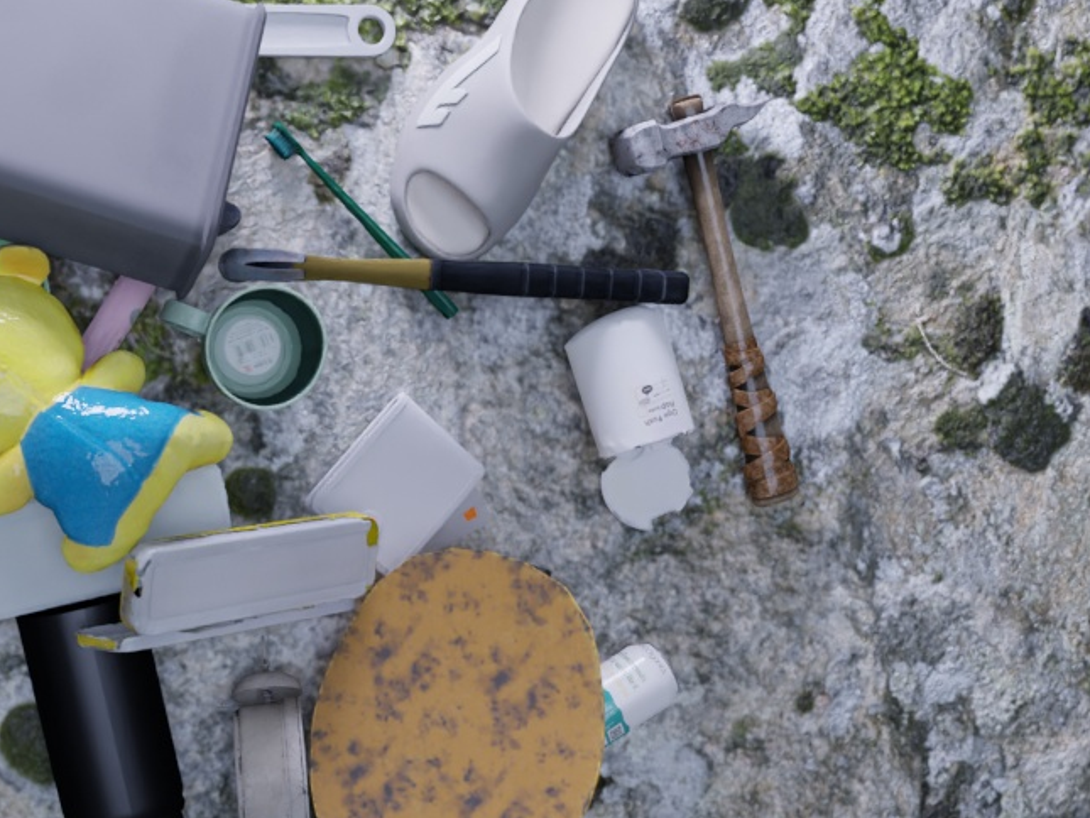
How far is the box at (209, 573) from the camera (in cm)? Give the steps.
Opposite edges: (79, 630), (376, 575)
Physical span ~ 20.4 cm
Apparent span = sqrt((376 - 79)**2 + (630 - 575)**2) = 302 px
Focal length ~ 1550 px
Distance = focal length * physical span / apparent span = 1550 * 20.4 / 302 = 104.7 cm
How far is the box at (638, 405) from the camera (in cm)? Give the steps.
Opposite edges: (610, 312), (662, 516)
Physical span ~ 15.7 cm
Apparent span = sqrt((662 - 610)**2 + (516 - 312)**2) = 211 px
Distance = focal length * physical span / apparent span = 1550 * 15.7 / 211 = 115.3 cm
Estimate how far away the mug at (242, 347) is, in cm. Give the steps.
Opposite edges: (163, 322), (321, 322)
Physical span ~ 11.0 cm
Apparent span = 321 - 163 = 158 px
Distance = focal length * physical span / apparent span = 1550 * 11.0 / 158 = 107.9 cm
